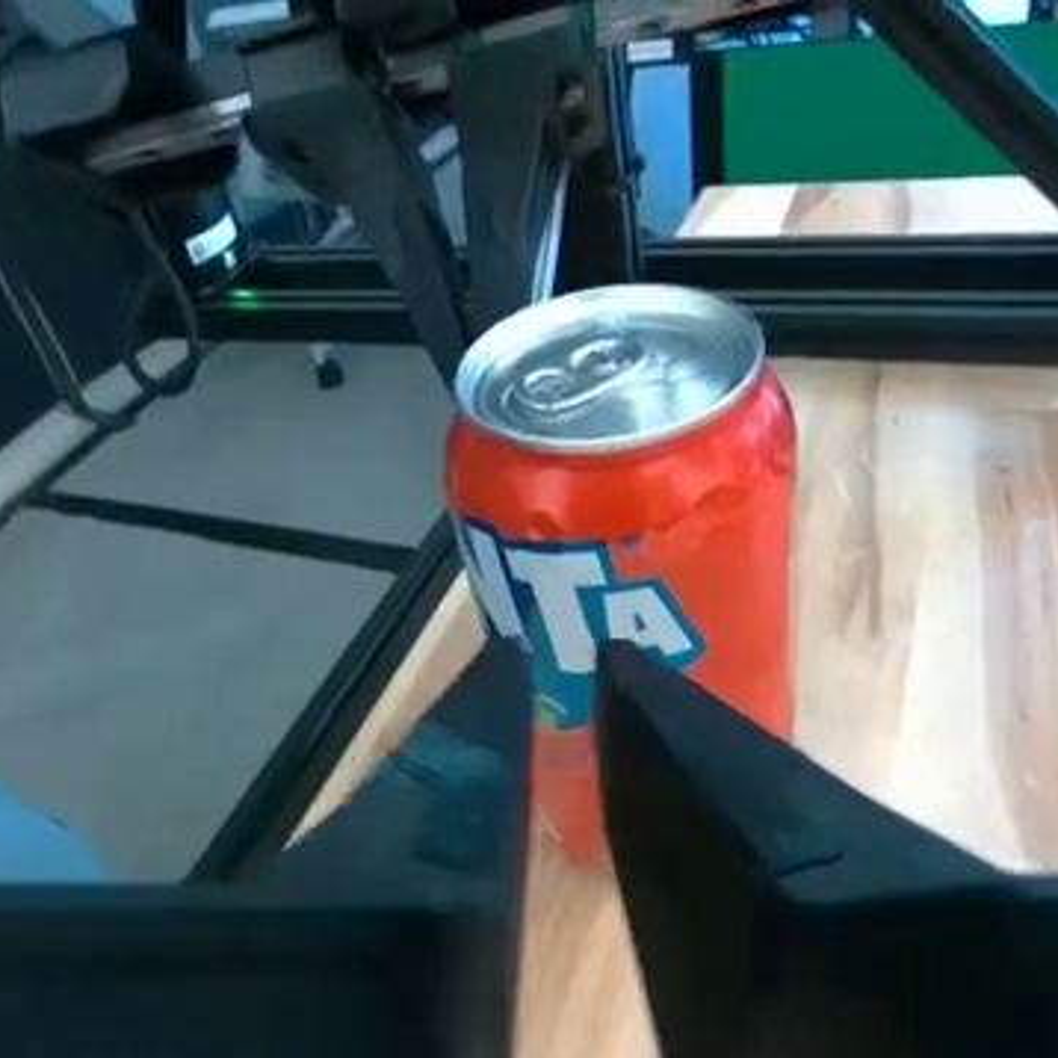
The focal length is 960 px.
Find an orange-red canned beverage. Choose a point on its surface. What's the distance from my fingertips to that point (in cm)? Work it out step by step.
Where the fingertips would meet: at (580, 682), depth ~ 10.9 cm
Orange-red canned beverage: at (622, 438), depth ~ 15.2 cm
Forward = object depth - fingertip depth = 15.2 - 10.9 = 4.3 cm
Right of the fingertips ~ 1.1 cm
Down from the fingertips ~ -3.1 cm
Distance = sqrt(forward**2 + right**2 + down**2) = sqrt(4.3**2 + 1.1**2 + (-3.1)**2) = 5.4 cm
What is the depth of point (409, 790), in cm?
7.0
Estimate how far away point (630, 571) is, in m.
0.158
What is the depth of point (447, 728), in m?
0.080
